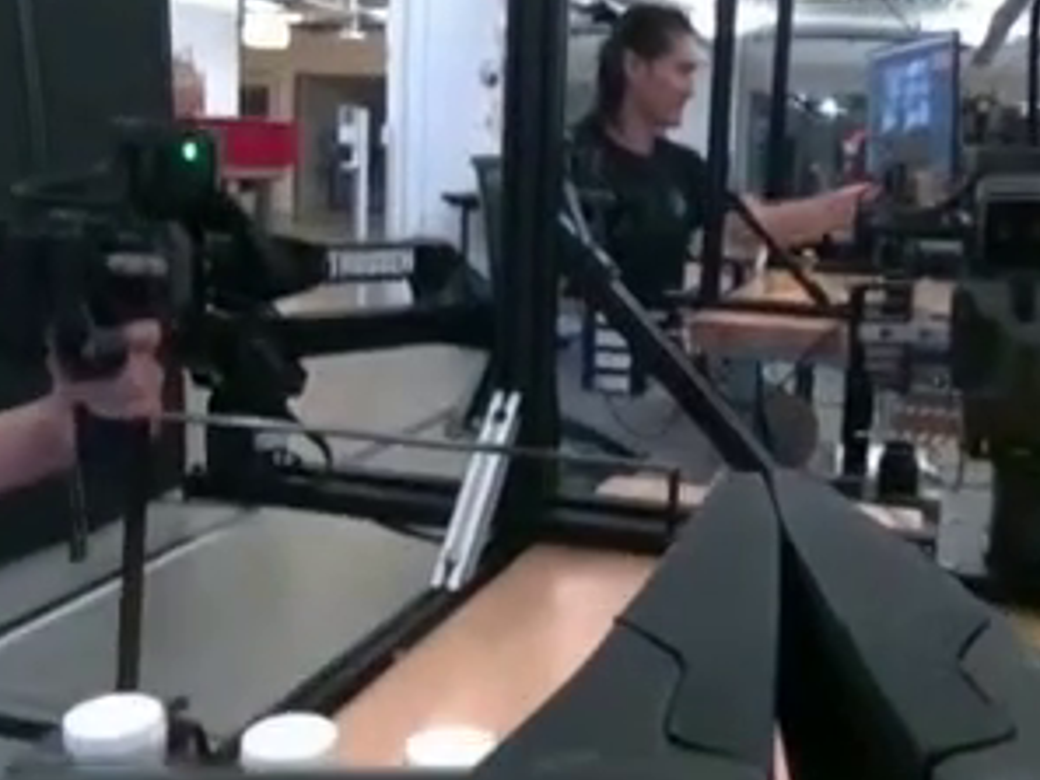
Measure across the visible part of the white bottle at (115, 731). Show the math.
Physical size ~ 2.8 cm
Endpoints: (64, 731), (166, 731)
Apparent size = 166 - 64 = 102 px
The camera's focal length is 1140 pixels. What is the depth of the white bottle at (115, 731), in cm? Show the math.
Distance = focal length * physical size / apparent size = 1140 * 2.8 / 102 = 31.3 cm
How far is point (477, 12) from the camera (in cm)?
467.9
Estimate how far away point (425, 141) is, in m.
4.661
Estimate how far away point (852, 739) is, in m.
0.079
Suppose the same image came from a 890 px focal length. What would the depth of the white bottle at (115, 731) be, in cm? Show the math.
Distance = focal length * physical size / apparent size = 890 * 2.8 / 102 = 24.4 cm
